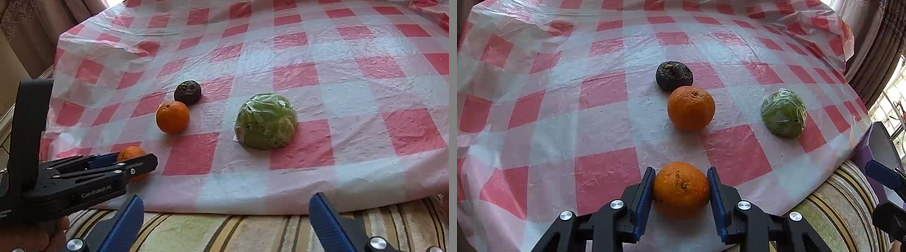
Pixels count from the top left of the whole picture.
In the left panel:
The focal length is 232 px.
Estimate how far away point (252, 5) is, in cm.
51.3
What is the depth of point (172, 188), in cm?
21.6
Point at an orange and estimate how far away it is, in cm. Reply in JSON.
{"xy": [128, 154], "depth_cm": 22.7}
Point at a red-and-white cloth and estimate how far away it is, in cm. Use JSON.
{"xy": [360, 69], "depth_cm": 24.4}
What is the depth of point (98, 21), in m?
0.509
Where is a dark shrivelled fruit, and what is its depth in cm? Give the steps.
Pixel: (188, 92)
Edges: (176, 87), (201, 98)
Apparent size = sqrt((201 - 176)^2 + (98 - 87)^2) = 27 px
Actual size ≈ 3.7 cm
Depth = focal length * actual size / apparent size = 232 * 3.7 / 27 = 31.8 cm
